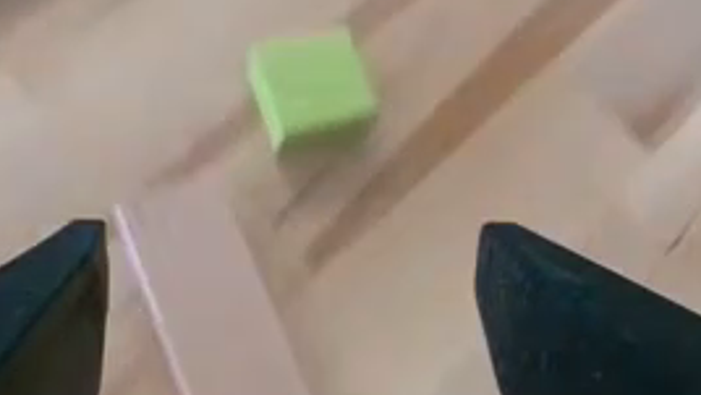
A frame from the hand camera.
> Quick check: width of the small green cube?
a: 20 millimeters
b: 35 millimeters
b
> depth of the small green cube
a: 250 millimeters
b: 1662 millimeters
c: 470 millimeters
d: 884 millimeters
a
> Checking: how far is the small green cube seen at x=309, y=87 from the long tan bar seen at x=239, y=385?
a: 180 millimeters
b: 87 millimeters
b
